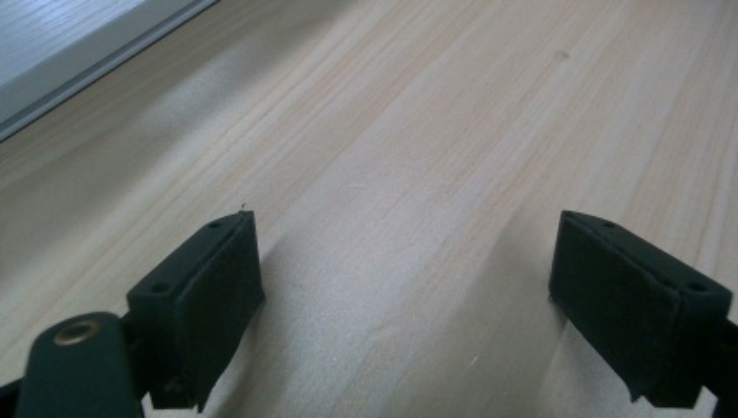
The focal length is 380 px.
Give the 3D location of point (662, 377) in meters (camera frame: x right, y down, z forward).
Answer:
(0.048, 0.028, 0.062)

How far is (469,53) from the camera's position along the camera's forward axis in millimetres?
149

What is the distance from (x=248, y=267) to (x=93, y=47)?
0.11 meters

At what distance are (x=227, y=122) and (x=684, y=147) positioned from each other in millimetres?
158

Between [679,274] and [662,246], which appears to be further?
[662,246]

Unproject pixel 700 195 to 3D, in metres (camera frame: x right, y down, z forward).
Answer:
(0.105, -0.004, 0.118)

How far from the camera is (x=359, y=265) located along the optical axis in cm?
10.7

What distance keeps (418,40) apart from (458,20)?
0.02 meters

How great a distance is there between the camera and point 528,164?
124mm

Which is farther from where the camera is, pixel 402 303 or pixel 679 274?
pixel 402 303

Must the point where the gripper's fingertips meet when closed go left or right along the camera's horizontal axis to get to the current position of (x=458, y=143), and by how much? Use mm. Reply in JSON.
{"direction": "right", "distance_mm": 21}

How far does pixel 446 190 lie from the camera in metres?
0.12

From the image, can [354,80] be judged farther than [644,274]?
Yes

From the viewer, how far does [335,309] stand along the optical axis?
0.332 feet

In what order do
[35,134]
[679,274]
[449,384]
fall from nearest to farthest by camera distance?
[679,274]
[449,384]
[35,134]

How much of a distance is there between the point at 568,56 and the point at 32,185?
19.6 centimetres

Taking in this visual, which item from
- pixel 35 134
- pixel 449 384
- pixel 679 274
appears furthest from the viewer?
pixel 35 134

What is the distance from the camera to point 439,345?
97 millimetres

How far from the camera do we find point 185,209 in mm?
115

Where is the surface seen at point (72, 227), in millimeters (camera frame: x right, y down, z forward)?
(-89, 5, 112)

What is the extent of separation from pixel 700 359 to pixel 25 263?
0.16m

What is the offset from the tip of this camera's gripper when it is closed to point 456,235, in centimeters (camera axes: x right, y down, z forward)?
(1.6, 0.0, -0.2)

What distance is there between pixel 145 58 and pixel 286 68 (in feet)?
0.18

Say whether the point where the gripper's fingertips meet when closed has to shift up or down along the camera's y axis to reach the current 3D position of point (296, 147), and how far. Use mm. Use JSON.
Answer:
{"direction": "up", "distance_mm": 28}

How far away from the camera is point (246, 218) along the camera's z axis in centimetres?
8.5

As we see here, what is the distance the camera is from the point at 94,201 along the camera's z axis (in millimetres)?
116

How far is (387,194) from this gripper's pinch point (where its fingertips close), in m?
0.01
